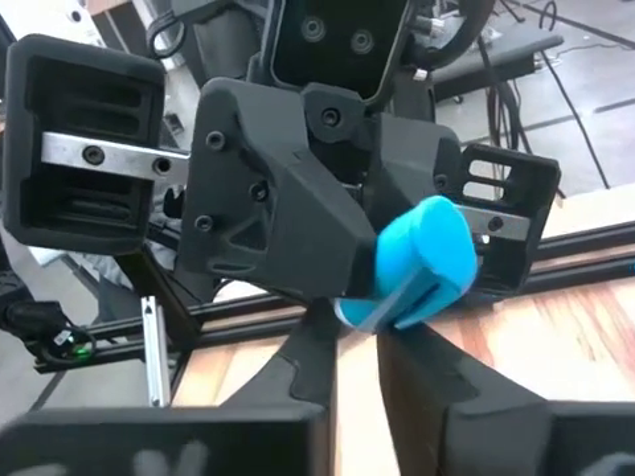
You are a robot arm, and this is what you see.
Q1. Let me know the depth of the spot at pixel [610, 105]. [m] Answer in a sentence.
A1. The photo places the spot at pixel [610, 105] at a depth of 2.557 m.

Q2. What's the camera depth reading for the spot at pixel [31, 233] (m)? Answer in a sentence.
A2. From where the picture was taken, the spot at pixel [31, 233] is about 0.125 m away.

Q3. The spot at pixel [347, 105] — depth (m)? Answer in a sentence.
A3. Relative to the camera, the spot at pixel [347, 105] sits at a depth of 0.149 m.

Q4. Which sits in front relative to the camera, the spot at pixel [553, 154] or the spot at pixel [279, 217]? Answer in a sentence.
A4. Depth-wise, of the spot at pixel [553, 154] and the spot at pixel [279, 217], the nearer is the spot at pixel [279, 217].

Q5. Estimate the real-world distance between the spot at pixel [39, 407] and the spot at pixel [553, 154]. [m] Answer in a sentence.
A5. The real-world distance between the spot at pixel [39, 407] and the spot at pixel [553, 154] is approximately 2.853 m.

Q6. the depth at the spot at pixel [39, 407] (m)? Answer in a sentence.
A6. The estimated depth of the spot at pixel [39, 407] from the camera is 1.919 m.

